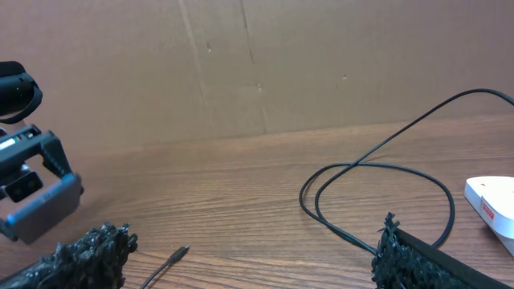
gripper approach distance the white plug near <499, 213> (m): 0.132
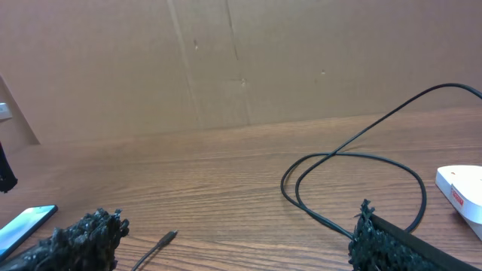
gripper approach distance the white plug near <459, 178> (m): 0.181
